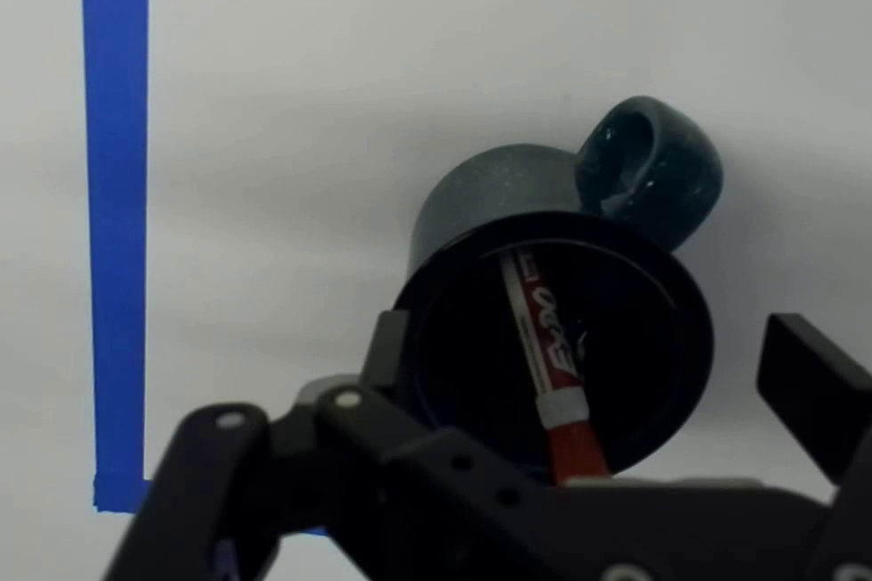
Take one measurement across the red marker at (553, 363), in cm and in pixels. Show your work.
Actual size: about 1.5 cm
Edges: (529, 370), (573, 359)
Size in pixels = sqrt((573 - 529)^2 + (370 - 359)^2) = 45 px
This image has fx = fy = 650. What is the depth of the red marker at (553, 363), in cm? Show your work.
Distance from the camera = focal length * actual size / size in pixels = 650 * 1.5 / 45 = 21.7 cm
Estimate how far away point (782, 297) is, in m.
0.300
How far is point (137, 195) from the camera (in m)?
0.274
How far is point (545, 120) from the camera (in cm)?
26.4
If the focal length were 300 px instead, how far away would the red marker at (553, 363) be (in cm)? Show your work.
Distance from the camera = focal length * actual size / size in pixels = 300 * 1.5 / 45 = 10.0 cm
